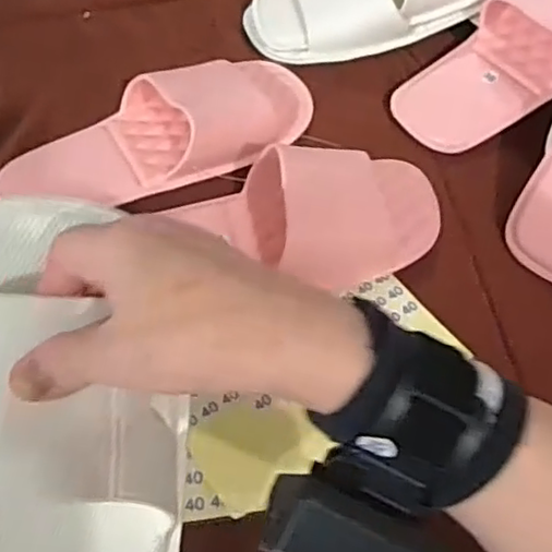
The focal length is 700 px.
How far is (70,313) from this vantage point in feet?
0.978

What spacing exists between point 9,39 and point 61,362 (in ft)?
1.414

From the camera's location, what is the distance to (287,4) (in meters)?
0.576

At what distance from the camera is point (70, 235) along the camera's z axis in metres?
0.290

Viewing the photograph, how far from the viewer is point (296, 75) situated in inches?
21.51

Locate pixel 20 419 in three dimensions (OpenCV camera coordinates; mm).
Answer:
(-99, 55, 277)

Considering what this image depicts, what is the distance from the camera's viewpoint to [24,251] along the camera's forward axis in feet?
1.051

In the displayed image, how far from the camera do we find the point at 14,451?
279 millimetres

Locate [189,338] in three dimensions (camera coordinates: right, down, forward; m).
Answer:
(-0.030, 0.021, 0.248)

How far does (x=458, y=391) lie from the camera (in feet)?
0.824

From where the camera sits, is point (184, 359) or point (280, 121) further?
point (280, 121)

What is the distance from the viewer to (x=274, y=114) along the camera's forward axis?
0.518 m

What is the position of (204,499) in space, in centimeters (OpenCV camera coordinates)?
(-3.9, 12.0, 38.8)

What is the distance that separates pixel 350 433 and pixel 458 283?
0.229 meters

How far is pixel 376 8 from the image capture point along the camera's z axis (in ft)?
1.810

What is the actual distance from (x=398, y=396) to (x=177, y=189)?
0.305m

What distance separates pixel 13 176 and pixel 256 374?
0.339 meters

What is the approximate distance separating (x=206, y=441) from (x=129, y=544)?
3.49 inches

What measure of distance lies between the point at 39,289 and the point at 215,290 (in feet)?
0.324
